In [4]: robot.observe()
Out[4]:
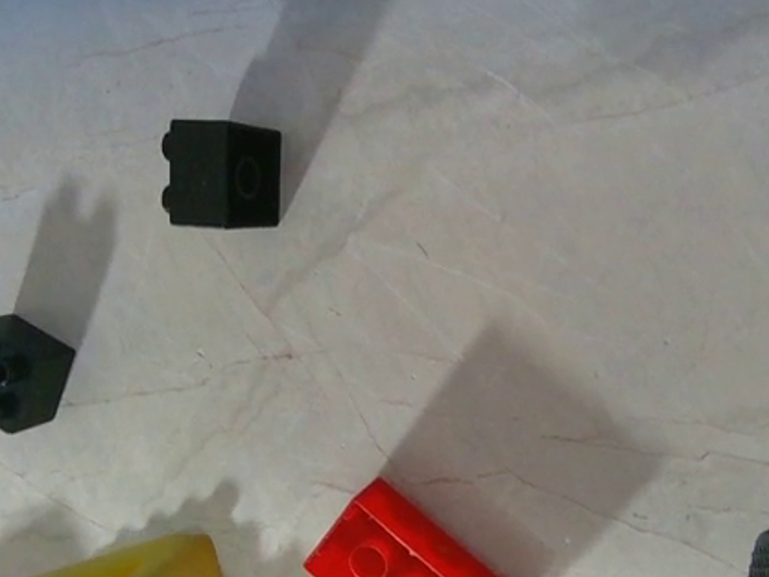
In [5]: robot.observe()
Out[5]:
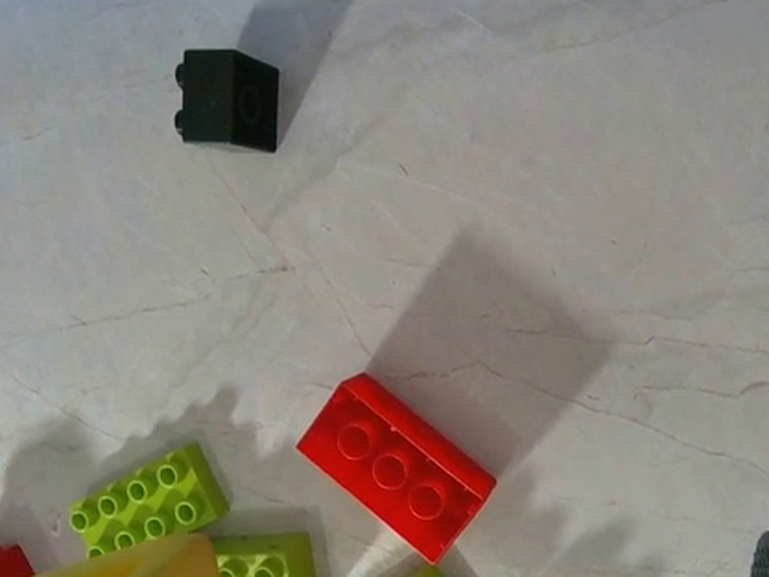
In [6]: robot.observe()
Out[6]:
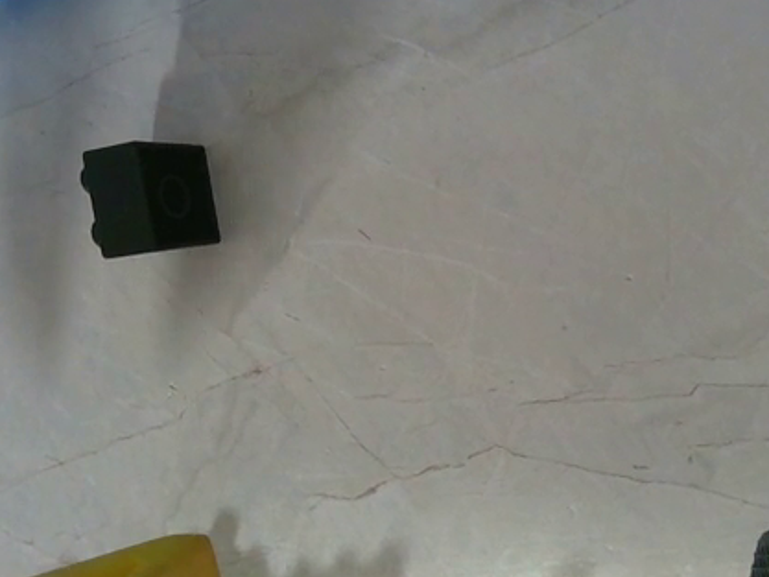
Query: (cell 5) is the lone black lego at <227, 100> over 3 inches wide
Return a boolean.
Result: False
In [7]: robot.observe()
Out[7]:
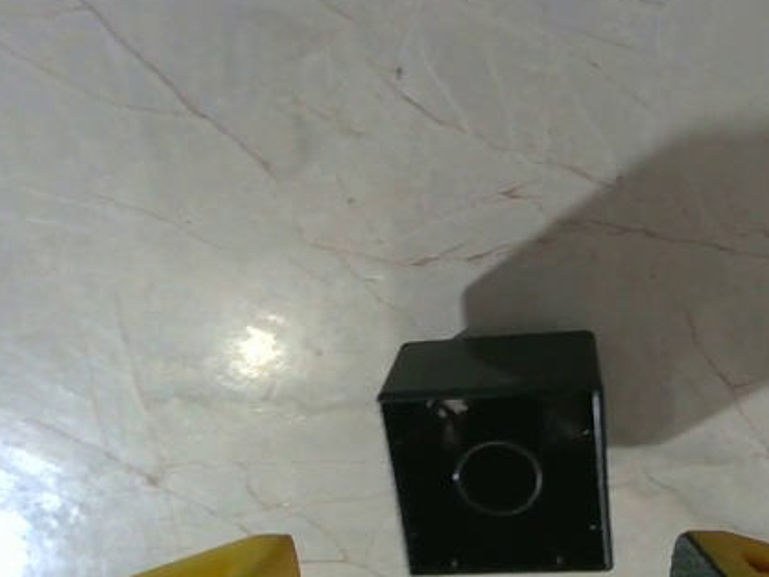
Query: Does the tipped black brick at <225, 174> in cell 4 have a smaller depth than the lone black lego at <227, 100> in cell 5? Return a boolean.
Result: True
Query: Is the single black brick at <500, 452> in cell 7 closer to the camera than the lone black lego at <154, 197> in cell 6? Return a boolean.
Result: True
